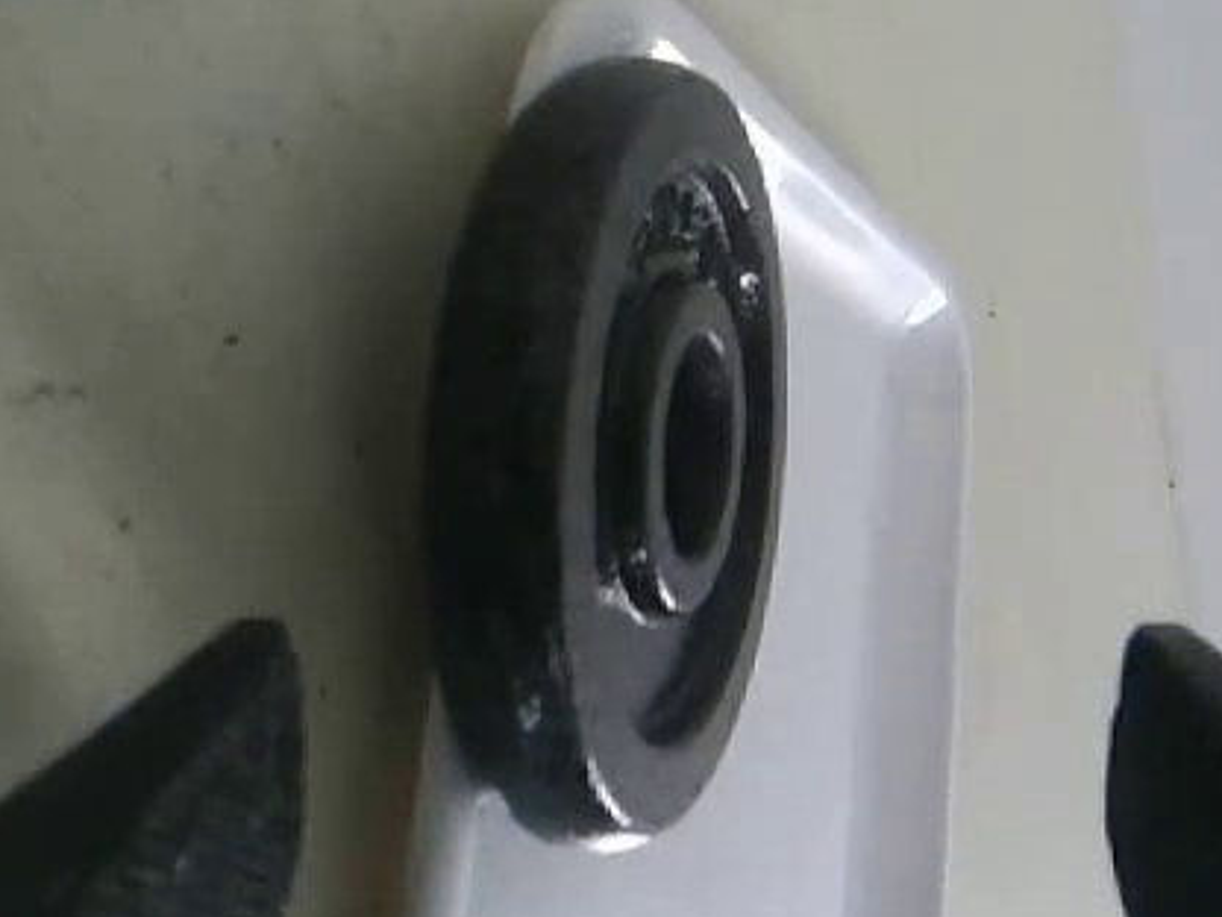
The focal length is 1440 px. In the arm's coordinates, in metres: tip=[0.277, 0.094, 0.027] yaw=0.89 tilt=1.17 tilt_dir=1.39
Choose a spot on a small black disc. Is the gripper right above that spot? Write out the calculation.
Small black disc: pixel (606, 421)
Where the gripper would land: (274, 673)
Offset right in the picture ≈ 0.020 m
Offset up in the picture ≈ 0.025 m
Picture right, in the arm's axes = (cos(yaw), sin(yaw)) = (cos(0.89), sin(0.89)) = (0.629, 0.777)
Picture up, in the arm's axes = (-sin(yaw), cos(yaw)) = (-0.777, 0.629)
Move = offset right × picture right + offset up × picture up = 0.020 × (0.629, 0.777) + 0.025 × (-0.777, 0.629) = (-0.007, 0.031) m
New position = tip + move = (0.277, 0.094) + (-0.007, 0.031) = (0.270, 0.125) m
Distance to move = √((-0.007)² + 0.031²) = 0.032 m
Lined up (within 0.02 m)? 0.032 ≥ 0.02, so no
